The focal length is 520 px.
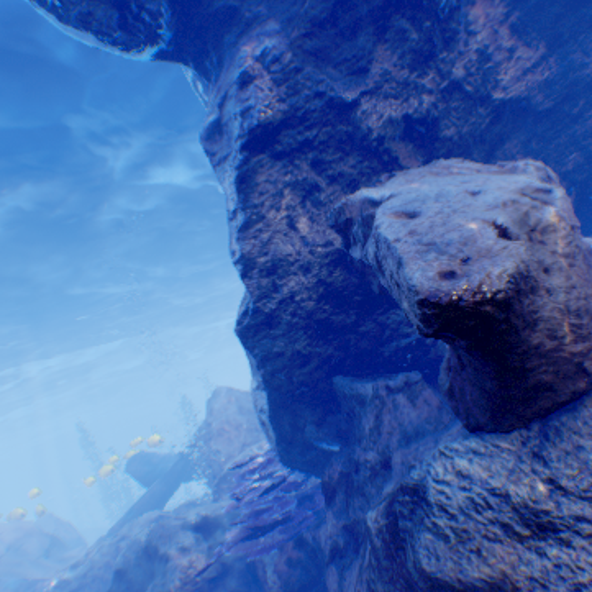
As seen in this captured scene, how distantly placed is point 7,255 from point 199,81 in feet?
43.7

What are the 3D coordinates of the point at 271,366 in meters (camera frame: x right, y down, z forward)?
(-0.26, 0.84, 6.31)

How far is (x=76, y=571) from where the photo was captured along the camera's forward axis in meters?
12.9

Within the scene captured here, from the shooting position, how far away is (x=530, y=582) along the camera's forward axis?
2.56 metres

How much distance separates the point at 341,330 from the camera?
240 inches

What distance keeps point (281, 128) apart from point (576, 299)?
11.6ft

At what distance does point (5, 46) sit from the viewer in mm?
11387

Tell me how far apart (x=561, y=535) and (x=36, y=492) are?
2222 centimetres

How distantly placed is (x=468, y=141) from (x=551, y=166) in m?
1.39

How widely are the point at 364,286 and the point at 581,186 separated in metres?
3.33

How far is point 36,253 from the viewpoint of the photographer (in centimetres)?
2088

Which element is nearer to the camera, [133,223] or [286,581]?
[286,581]

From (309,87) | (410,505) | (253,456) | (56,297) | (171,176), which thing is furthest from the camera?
(56,297)

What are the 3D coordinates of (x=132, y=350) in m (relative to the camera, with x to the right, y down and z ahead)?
(-12.78, 4.27, 43.19)

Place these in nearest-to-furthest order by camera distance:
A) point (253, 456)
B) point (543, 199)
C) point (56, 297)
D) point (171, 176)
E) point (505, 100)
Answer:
point (543, 199) < point (505, 100) < point (253, 456) < point (171, 176) < point (56, 297)

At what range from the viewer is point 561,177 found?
21.2ft

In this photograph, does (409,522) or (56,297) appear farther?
(56,297)

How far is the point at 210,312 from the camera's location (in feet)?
135

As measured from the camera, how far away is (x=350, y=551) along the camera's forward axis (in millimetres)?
5981

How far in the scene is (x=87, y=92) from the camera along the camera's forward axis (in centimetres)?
1349

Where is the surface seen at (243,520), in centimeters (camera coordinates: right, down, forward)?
(-72, 326, 774)

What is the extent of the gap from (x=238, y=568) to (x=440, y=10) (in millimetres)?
8174

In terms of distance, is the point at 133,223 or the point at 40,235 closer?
the point at 40,235
